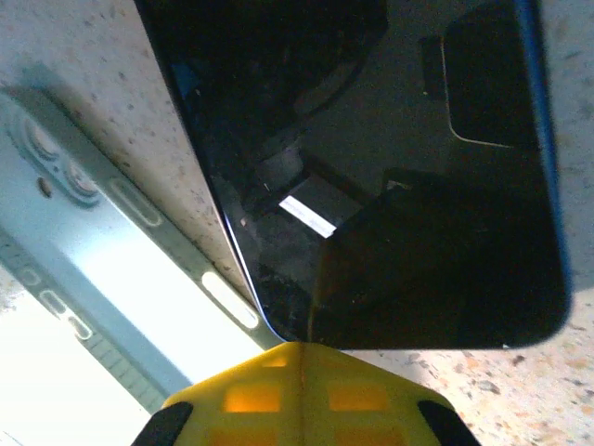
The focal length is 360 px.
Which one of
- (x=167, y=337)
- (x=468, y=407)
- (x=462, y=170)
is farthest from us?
(x=167, y=337)

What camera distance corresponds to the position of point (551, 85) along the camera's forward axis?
70mm

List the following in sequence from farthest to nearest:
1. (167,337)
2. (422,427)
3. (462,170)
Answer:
(167,337) → (462,170) → (422,427)

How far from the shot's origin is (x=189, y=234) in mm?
116

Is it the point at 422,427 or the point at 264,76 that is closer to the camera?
the point at 422,427

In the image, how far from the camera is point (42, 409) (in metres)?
0.199

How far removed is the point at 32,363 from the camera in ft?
0.604

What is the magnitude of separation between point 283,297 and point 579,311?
7.4cm

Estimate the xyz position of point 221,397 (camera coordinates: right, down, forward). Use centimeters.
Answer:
(-1.4, 3.1, 6.6)

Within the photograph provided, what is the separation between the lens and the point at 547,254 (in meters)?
0.079

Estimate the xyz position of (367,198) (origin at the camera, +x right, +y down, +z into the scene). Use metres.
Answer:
(0.017, -0.007, 0.088)

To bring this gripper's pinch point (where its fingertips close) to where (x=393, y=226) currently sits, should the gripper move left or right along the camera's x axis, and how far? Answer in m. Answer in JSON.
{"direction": "right", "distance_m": 0.022}

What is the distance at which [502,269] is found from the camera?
83 mm

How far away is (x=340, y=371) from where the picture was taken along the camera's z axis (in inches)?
2.92

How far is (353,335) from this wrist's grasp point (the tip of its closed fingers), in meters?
0.017

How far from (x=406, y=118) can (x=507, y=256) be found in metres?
0.039

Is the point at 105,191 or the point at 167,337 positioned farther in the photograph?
the point at 167,337

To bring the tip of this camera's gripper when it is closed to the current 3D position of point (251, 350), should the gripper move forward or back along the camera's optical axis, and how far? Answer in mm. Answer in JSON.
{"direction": "forward", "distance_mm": 19}

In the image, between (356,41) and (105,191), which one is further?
(105,191)

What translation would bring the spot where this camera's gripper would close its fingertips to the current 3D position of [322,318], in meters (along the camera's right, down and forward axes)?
(0.006, -0.008, 0.011)

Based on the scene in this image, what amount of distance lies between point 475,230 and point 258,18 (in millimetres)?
68

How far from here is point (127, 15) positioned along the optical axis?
0.096 metres

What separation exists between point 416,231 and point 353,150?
0.96 inches

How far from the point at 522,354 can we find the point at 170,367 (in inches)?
4.70

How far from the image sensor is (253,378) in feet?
0.236

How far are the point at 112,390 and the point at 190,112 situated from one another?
5.51 inches

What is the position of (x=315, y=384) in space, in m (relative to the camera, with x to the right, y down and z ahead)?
(0.003, 0.030, 0.069)
